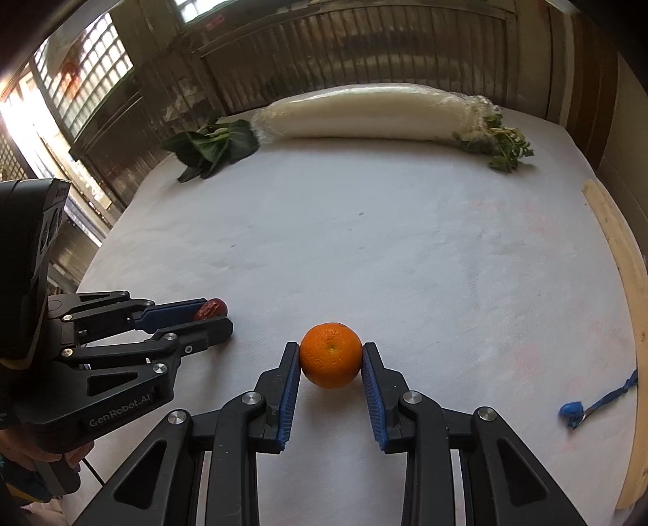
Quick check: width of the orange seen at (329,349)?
roughly 29mm

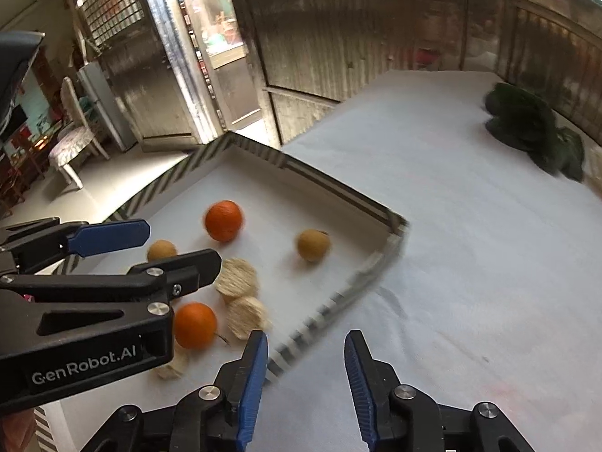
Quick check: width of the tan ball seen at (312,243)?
roughly 24mm

